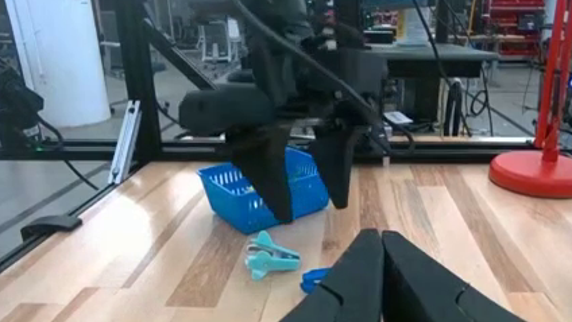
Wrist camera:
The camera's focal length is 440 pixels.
In terms of distance to the camera, which is greater: the spot at <397, 19> or the spot at <242, 109>?
(A) the spot at <397, 19>
(B) the spot at <242, 109>
(A)
What's the distance to the spot at <377, 84> from the camera position?
(A) 34.9 cm
(B) 16.9 cm
(A)
At what distance from the camera does the spot at <302, 46> appear?
(A) 36.1 cm
(B) 67.7 cm
(A)
Determine whether the spot at <359, 62> or the spot at <178, 58> is closer to the camera.
(A) the spot at <359, 62>
(B) the spot at <178, 58>
(A)
How far from the camera would you say the spot at <533, 319> is?
(A) 34.2 cm
(B) 19.0 cm
(A)
